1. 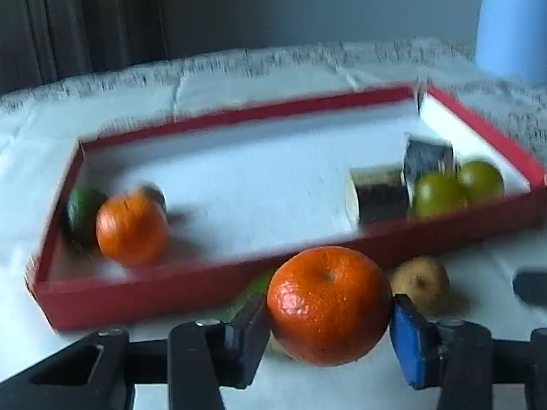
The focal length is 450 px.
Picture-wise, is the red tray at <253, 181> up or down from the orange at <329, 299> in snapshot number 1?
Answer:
up
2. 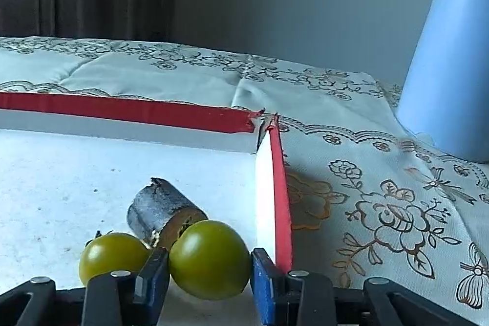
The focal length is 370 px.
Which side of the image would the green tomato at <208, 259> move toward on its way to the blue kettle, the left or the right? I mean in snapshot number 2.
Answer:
right
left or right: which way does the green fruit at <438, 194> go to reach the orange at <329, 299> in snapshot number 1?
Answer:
left
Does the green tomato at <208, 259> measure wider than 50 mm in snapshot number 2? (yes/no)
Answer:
no
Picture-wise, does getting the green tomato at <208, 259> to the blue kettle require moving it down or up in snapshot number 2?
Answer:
up
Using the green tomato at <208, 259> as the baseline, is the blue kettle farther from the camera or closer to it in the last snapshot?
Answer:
farther
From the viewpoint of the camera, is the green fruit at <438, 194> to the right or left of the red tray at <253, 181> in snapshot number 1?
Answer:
right
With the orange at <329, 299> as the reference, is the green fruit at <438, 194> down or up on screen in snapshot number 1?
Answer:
up
